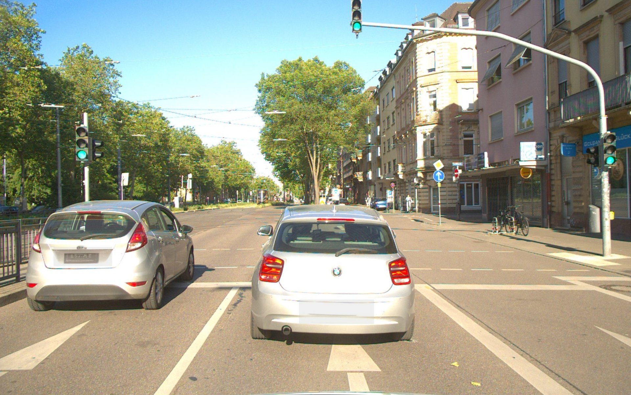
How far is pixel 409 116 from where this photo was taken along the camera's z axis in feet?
184

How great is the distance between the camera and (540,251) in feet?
50.9

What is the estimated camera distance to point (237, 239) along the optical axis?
61.6 feet

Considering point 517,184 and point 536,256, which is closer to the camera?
point 536,256

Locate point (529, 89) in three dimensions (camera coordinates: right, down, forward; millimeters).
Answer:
(10426, -4961, 26456)

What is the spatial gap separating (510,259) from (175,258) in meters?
8.87

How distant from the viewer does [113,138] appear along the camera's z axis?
6098 cm

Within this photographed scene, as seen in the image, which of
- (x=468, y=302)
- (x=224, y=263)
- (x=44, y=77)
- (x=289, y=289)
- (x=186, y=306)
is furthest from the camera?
(x=44, y=77)

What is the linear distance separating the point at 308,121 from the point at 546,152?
129ft

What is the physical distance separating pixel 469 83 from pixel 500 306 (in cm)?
4309

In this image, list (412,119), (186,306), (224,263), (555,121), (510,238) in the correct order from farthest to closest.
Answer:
1. (412,119)
2. (555,121)
3. (510,238)
4. (224,263)
5. (186,306)

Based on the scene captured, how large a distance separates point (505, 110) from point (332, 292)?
1071 inches

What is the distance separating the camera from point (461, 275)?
10.7 m

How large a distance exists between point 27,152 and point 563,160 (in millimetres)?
44160

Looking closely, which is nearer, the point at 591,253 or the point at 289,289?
the point at 289,289

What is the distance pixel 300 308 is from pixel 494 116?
96.0 ft

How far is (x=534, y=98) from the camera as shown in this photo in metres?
26.0

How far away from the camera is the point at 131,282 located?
6535 mm

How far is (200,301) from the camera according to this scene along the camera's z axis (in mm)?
7760

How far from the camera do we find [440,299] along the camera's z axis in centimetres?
823

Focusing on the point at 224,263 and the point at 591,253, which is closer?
the point at 224,263

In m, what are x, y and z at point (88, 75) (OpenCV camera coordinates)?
(-24.83, -12.11, 56.83)

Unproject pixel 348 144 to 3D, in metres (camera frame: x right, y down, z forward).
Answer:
(3.40, -5.78, 65.20)
